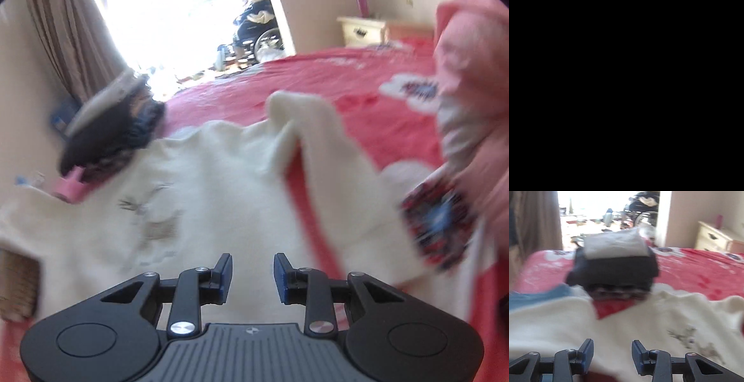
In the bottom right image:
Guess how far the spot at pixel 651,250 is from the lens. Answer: It's 57.1 cm away.
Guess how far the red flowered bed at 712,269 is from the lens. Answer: It's 86.3 cm away.
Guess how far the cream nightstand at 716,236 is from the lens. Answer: It's 150.1 cm away.
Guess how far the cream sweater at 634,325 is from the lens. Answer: It's 46.8 cm away.
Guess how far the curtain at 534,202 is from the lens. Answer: It's 131.3 cm away.
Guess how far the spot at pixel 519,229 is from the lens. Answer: It's 136.6 cm away.
